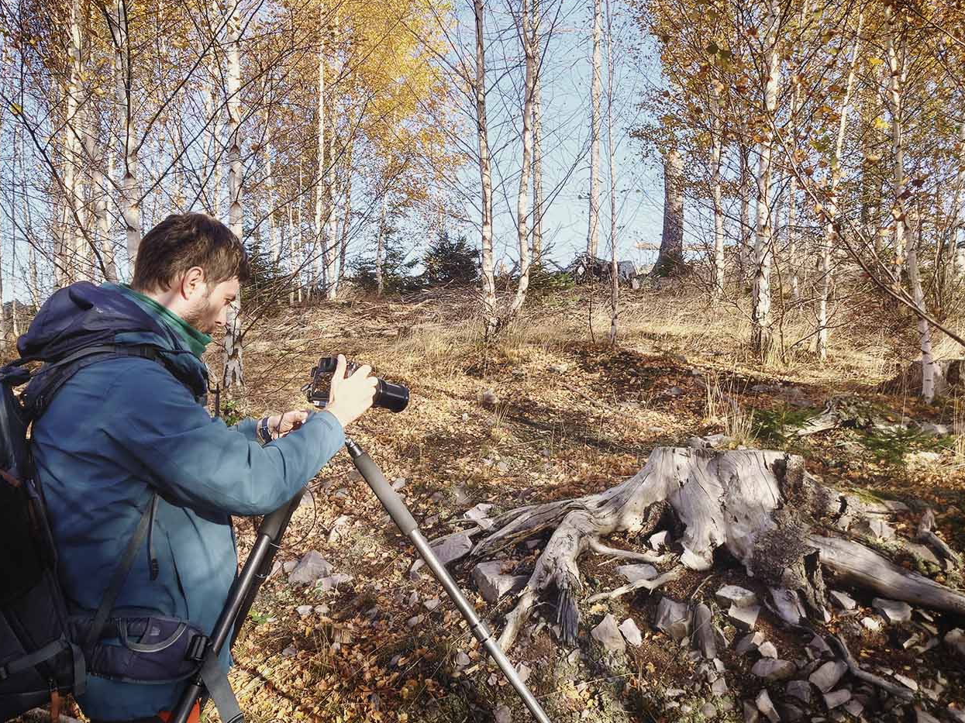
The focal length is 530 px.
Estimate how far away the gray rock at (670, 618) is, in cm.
272.1
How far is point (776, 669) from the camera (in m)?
2.420
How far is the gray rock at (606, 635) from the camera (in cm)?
267.2
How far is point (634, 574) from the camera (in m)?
3.084
